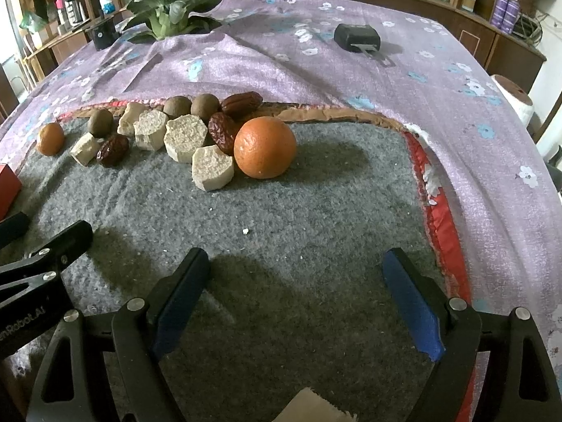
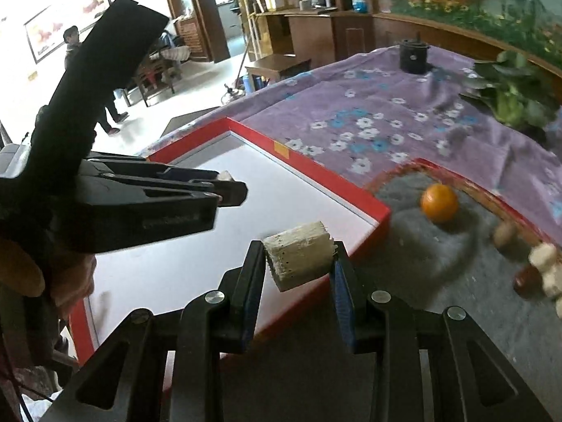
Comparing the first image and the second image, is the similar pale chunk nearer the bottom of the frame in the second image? yes
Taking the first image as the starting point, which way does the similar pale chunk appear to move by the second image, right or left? right
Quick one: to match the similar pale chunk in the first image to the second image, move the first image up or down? down
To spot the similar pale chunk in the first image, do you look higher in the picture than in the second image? yes
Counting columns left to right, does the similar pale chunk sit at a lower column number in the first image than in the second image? yes
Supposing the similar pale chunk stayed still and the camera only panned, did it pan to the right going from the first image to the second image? no
